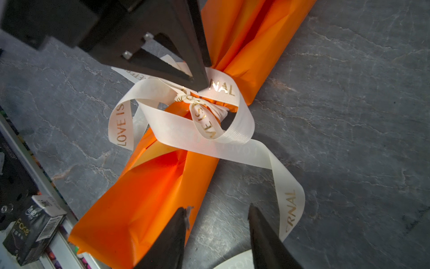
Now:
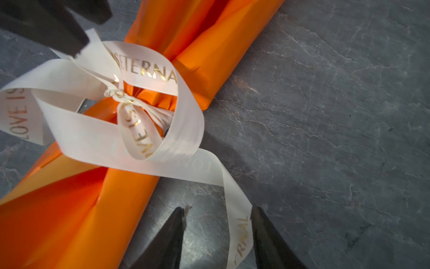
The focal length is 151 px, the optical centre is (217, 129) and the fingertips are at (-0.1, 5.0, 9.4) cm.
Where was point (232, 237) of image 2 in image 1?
[281, 212]
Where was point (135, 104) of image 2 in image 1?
[201, 103]
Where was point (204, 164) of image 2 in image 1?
[252, 150]
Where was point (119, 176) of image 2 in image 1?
[194, 156]
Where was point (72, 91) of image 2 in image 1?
[154, 98]
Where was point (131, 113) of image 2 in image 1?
[199, 110]
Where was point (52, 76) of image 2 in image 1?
[142, 89]
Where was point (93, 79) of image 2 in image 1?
[166, 88]
